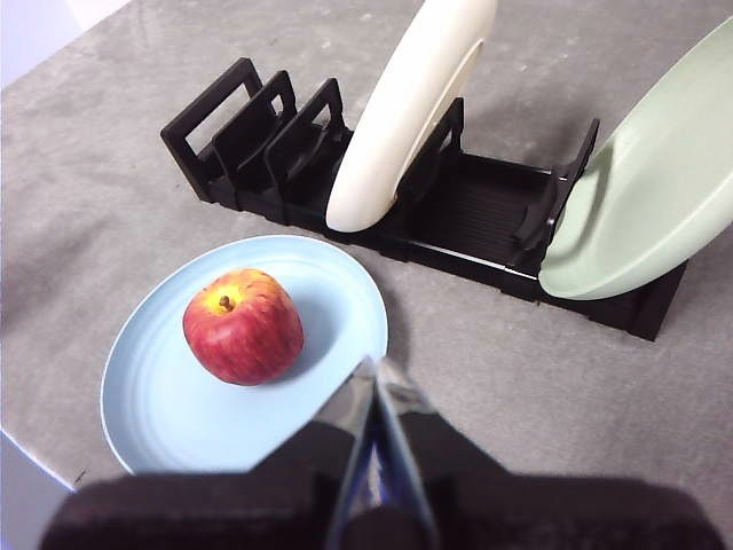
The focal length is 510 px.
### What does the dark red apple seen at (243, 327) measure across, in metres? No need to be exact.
Just about 0.07m.

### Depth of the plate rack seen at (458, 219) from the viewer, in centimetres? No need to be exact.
Estimated at 41cm.

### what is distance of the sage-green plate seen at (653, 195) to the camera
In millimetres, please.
About 321mm.

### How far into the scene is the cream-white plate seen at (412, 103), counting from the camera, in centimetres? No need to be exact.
Its depth is about 27cm.

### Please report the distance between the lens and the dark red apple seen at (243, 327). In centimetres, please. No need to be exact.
Looks like 31cm.

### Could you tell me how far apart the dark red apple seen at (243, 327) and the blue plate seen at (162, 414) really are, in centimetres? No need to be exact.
Straight line: 10cm.

